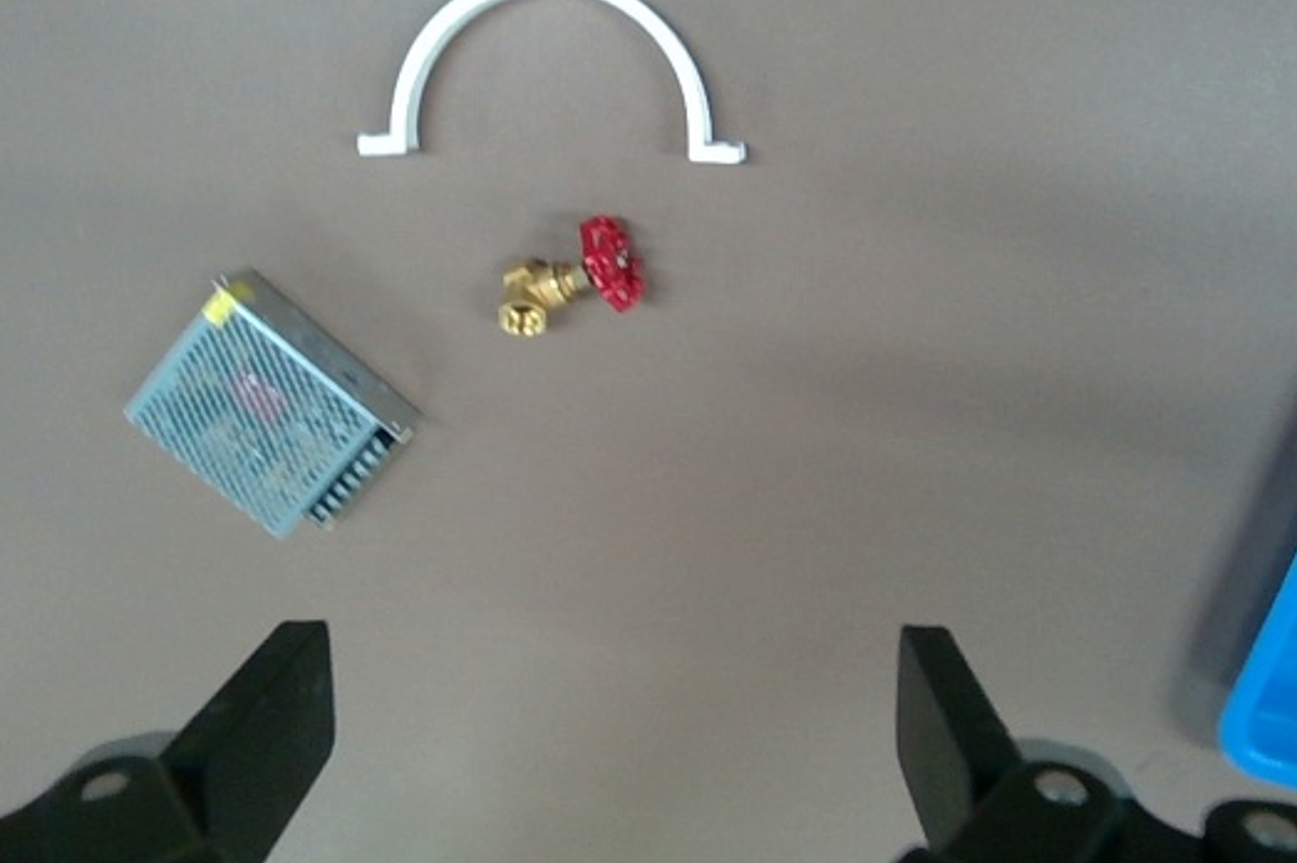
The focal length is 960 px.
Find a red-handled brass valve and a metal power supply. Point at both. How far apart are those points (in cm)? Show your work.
Red-handled brass valve: at (536, 288), depth ≈ 50.3 cm
Metal power supply: at (261, 402), depth ≈ 52.6 cm
Offset across the image ≈ 16.7 cm
Depth offset = 52.6 - 50.3 = 2.3 cm
Total distance = √(offset across the image² + depth offset²) = √(16.7² + 2.3²) = 16.9 cm
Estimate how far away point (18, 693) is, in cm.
62.7
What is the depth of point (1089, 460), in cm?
53.7
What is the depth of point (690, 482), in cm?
55.6
